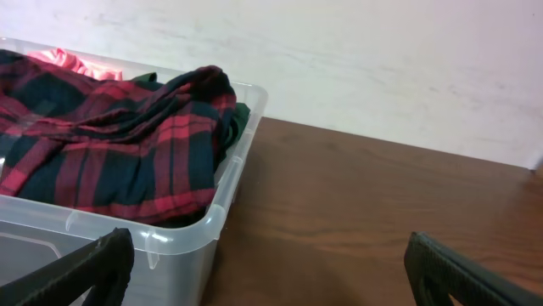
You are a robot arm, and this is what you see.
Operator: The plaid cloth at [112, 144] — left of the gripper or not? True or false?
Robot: True.
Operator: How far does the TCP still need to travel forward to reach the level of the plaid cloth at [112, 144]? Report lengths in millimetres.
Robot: The plaid cloth at [112, 144]: 140 mm.
